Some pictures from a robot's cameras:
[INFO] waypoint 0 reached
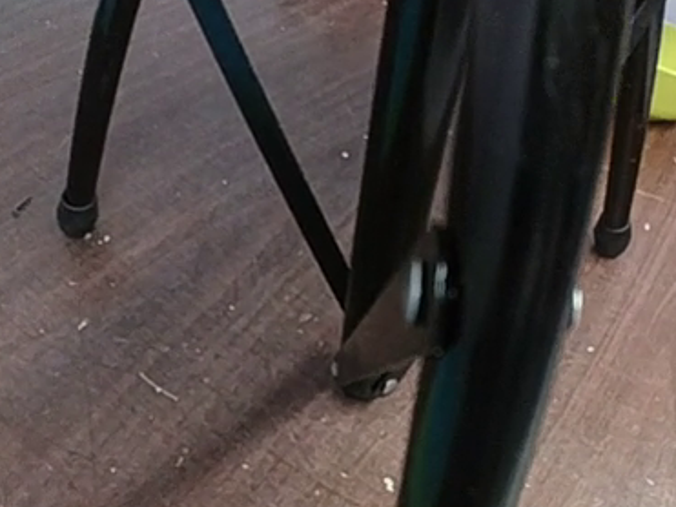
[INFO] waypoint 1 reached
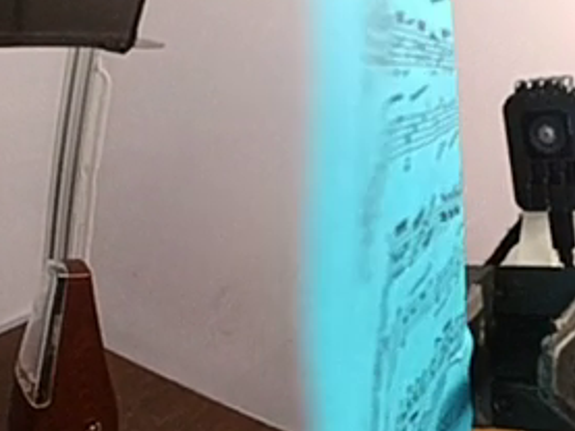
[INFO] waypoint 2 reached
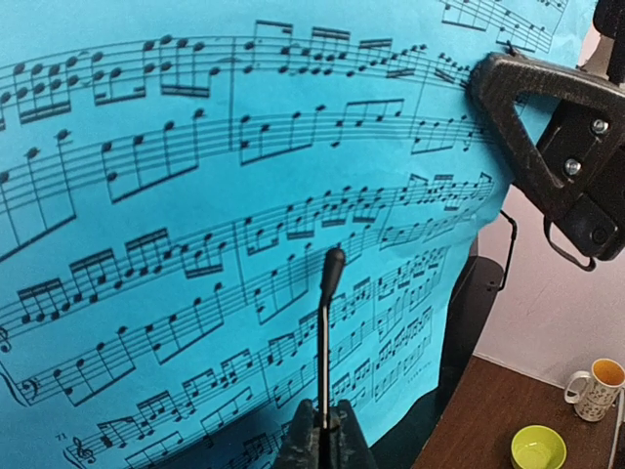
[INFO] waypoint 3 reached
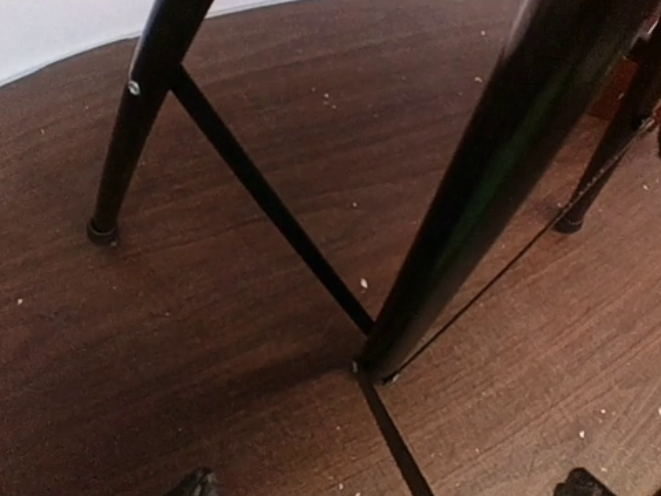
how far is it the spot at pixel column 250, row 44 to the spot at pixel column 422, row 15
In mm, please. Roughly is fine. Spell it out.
one hundred seventy-five millimetres
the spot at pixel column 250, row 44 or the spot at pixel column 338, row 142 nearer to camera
the spot at pixel column 338, row 142
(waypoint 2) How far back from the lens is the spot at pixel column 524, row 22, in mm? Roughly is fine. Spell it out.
seventy millimetres
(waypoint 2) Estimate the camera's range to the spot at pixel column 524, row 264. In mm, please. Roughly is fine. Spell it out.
six hundred sixty-three millimetres
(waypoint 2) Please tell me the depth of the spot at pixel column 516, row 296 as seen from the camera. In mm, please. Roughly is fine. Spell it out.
seven hundred one millimetres
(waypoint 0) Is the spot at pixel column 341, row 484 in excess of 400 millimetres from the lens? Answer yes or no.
no
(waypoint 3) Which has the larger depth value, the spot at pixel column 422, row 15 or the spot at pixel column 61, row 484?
the spot at pixel column 422, row 15
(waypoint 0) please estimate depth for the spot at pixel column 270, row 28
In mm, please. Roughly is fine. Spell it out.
four hundred thirty millimetres
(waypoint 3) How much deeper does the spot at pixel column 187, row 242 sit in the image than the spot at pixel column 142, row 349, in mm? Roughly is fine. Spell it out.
thirty-four millimetres
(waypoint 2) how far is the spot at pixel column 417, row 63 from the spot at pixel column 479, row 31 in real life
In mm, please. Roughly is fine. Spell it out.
twenty-five millimetres
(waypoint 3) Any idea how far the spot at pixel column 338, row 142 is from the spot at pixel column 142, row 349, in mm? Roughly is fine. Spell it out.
one hundred eighty-one millimetres
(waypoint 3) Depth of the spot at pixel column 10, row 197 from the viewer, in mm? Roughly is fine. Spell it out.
two hundred sixty millimetres
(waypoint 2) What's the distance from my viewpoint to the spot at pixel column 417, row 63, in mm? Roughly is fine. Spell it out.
sixty-eight millimetres
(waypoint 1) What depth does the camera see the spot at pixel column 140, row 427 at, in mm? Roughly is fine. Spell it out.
seven hundred fifty-five millimetres
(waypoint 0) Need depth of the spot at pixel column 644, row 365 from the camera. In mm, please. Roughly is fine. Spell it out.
two hundred thirty-three millimetres
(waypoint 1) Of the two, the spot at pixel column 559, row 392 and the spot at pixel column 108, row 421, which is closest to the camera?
the spot at pixel column 559, row 392
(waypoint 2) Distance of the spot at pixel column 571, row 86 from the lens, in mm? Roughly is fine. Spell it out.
seventy-nine millimetres
